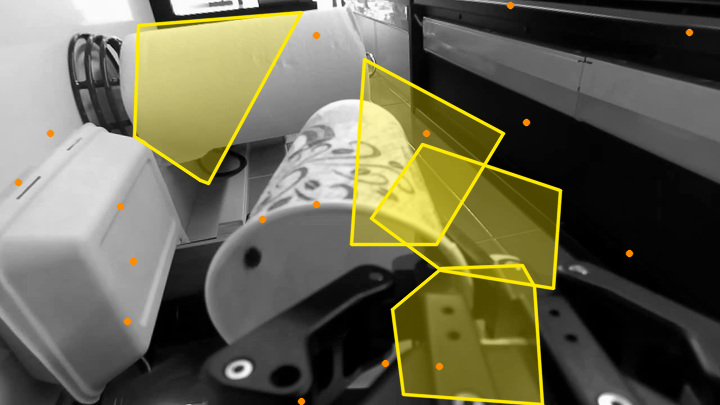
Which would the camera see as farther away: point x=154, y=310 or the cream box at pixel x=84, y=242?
Point x=154, y=310.
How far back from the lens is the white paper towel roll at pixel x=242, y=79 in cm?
Approximately 47.1 centimetres.
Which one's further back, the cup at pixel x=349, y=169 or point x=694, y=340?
The cup at pixel x=349, y=169.
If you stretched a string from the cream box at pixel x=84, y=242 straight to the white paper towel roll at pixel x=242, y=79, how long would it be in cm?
Approximately 26.6 centimetres.
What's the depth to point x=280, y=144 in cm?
Approximately 104.0 centimetres.
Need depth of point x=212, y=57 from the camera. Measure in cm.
Approximately 46.9 centimetres.
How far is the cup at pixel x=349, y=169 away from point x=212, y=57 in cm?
Approximately 40.3 centimetres.
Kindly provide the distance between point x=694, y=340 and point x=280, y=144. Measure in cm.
Approximately 100.4 centimetres.
